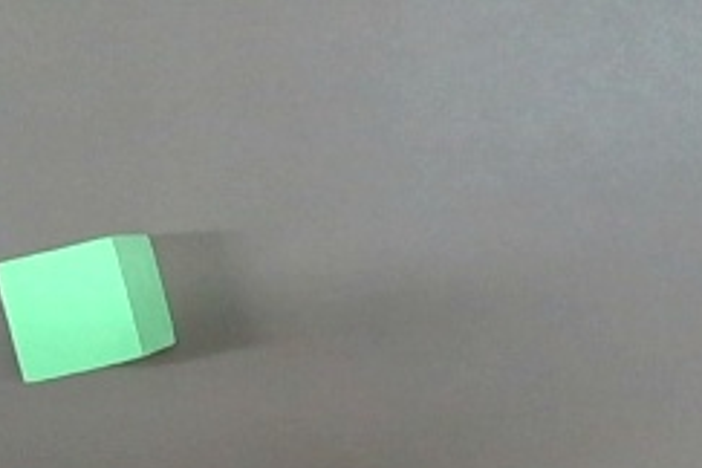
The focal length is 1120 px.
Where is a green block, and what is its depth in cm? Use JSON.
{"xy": [88, 307], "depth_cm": 52.6}
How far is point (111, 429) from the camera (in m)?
0.602
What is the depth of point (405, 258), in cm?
58.3
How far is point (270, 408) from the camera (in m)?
0.599
